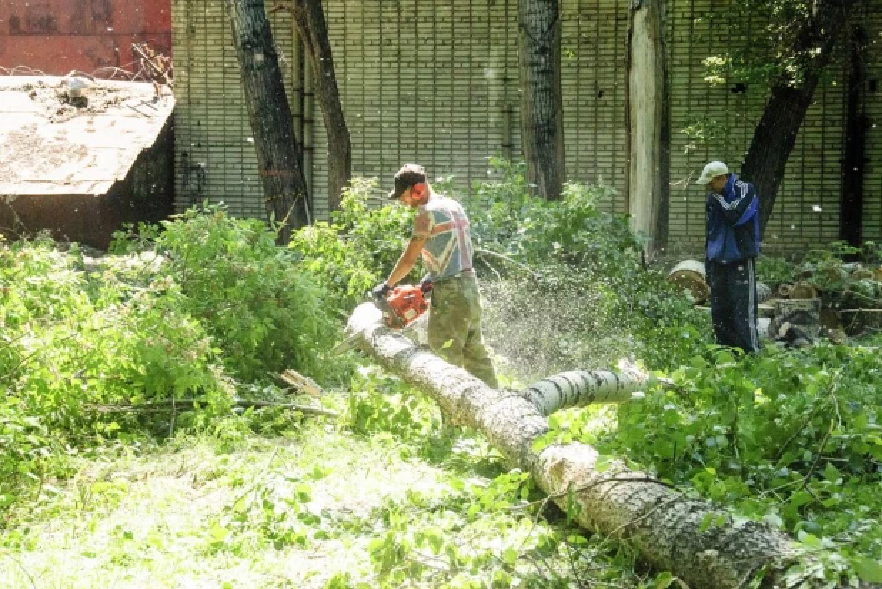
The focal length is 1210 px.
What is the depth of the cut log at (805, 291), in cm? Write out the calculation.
Opposite edges: (789, 292), (817, 292)
Actual size ≈ 31.1 cm
Size in the image = 817 - 789 = 28 px
Depth = focal length * actual size / size in the image = 1210 * 31.1 / 28 = 1344.0 cm
